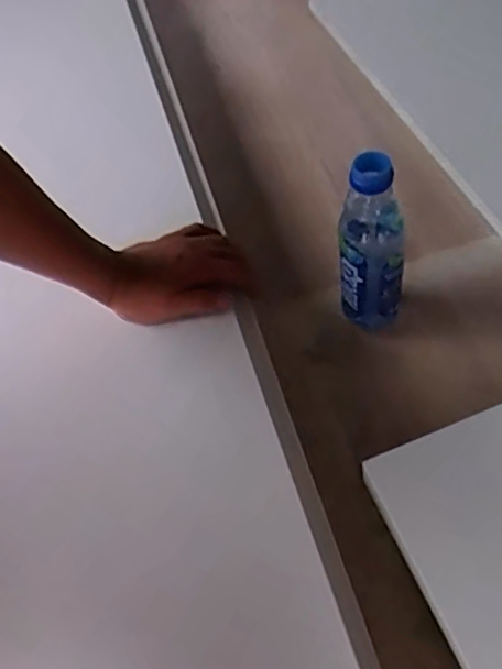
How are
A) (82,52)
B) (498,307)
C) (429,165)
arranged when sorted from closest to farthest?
(498,307) < (429,165) < (82,52)

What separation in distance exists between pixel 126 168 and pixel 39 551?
121.7 cm

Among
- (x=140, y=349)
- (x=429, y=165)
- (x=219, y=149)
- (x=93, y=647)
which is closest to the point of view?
(x=93, y=647)

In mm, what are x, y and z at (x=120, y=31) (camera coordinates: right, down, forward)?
(-268, -629, 1438)

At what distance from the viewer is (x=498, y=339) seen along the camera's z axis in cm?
67.3

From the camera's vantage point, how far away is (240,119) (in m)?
1.050

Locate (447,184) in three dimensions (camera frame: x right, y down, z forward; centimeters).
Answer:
(25.3, -19.2, 82.8)

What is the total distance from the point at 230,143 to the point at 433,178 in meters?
0.322

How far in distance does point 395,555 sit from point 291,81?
2.627 feet

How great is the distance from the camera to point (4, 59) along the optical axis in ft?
5.616

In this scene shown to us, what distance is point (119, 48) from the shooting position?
145.7 cm

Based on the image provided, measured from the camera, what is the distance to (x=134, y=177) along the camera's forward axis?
62.49 inches

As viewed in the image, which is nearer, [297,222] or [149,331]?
[149,331]

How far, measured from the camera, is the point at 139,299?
0.619 metres

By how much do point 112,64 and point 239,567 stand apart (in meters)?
1.301

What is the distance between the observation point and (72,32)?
156.1 cm

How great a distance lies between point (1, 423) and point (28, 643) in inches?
8.48

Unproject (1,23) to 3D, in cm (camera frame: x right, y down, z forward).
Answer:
(-59.6, -74.3, 168.6)

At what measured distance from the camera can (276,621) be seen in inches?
17.62

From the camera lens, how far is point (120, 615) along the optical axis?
0.486 meters

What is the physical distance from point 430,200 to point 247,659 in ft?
2.092

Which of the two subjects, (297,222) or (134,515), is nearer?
(134,515)

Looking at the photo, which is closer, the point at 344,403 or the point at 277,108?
the point at 344,403
